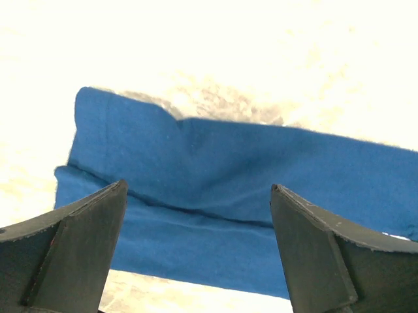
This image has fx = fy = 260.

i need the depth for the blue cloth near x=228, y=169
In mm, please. About 250 millimeters.
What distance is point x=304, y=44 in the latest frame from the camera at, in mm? About 220 millimeters.
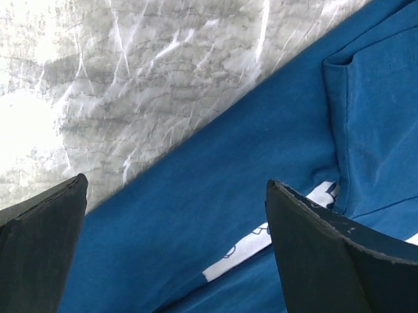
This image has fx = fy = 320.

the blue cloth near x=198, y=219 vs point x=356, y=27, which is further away The blue cloth near x=198, y=219 is further.
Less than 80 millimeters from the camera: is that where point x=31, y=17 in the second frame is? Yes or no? no
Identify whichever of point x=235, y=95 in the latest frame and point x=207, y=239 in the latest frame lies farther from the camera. The farther one is point x=207, y=239 in the latest frame.
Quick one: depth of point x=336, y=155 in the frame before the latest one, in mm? 259 millimeters from the camera.
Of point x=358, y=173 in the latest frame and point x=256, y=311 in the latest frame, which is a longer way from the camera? That's point x=256, y=311 in the latest frame.
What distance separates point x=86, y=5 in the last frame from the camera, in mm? 160 millimeters.
